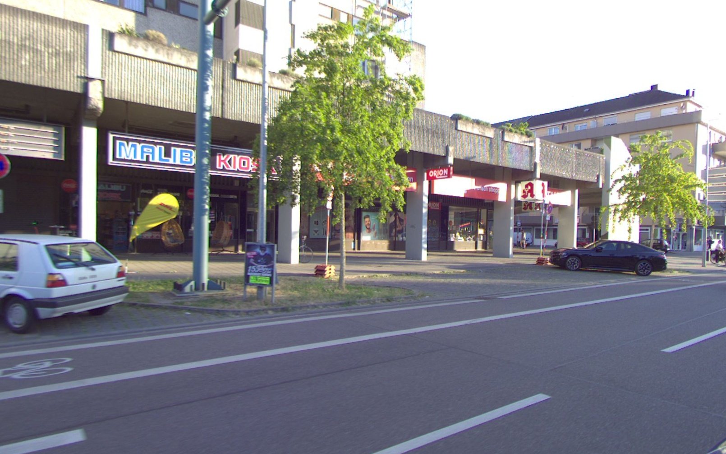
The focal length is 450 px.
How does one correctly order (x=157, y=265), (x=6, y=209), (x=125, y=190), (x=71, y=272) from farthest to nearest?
(x=125, y=190)
(x=6, y=209)
(x=157, y=265)
(x=71, y=272)

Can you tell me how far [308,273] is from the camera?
1470 centimetres

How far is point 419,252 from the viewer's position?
22.1m

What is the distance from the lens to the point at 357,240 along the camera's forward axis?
26.4 m

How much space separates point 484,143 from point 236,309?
1701 cm

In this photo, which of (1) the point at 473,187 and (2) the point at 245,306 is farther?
(1) the point at 473,187

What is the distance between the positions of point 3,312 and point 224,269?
25.7 feet

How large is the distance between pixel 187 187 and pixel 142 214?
7656 mm

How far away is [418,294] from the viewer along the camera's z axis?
11555 millimetres

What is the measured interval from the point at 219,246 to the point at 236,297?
1252cm

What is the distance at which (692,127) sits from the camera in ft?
167

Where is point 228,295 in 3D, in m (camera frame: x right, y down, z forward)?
(-3.01, 1.48, 9.95)

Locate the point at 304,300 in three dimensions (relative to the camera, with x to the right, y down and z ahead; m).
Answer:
(-1.29, 1.57, 9.85)

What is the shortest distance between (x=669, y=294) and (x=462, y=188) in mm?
12134

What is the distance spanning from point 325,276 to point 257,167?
16.3ft

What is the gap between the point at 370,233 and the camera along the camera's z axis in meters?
27.7

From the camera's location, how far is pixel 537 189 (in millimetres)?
24690

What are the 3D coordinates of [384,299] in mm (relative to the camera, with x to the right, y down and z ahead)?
(519, 1659, 10657)

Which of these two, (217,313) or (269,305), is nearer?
(217,313)

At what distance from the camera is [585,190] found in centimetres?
3693

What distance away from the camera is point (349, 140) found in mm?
10181

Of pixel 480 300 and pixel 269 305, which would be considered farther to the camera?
pixel 480 300

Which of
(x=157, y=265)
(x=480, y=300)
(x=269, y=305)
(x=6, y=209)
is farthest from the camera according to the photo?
(x=6, y=209)
